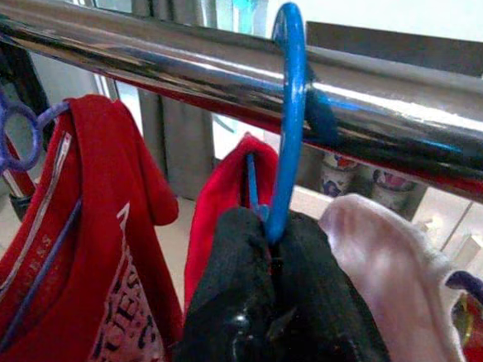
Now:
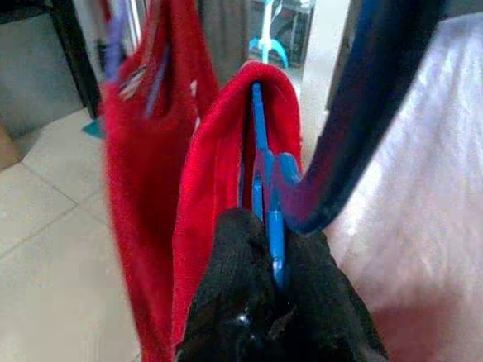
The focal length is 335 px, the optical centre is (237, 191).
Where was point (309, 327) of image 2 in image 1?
on the gripper
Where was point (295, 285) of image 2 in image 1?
on the gripper
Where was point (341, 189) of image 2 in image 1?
on the gripper
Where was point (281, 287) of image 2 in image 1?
on the gripper
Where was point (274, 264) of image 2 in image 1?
moved
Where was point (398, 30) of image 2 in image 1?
moved
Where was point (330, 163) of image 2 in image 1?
on the gripper
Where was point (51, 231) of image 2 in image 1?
hidden
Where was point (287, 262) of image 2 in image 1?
on the gripper
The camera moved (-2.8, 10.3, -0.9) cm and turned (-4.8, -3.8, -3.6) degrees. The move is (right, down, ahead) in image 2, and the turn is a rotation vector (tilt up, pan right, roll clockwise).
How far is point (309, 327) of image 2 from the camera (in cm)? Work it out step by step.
Match in image 1: it moves with the camera, so can't triangulate
Estimated depth ≈ 5.8 cm
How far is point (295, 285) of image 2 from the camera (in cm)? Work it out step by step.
Match in image 1: it moves with the camera, so can't triangulate
Estimated depth ≈ 6.5 cm
